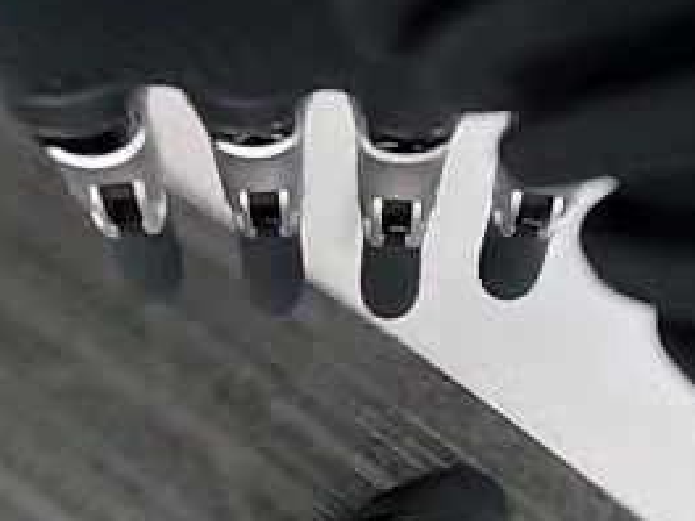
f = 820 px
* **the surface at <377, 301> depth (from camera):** 20.4 centimetres
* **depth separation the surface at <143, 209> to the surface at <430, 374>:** 46.1 centimetres
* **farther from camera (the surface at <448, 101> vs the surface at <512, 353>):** the surface at <512, 353>
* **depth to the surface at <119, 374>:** 61.4 centimetres
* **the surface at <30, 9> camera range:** 8.8 centimetres
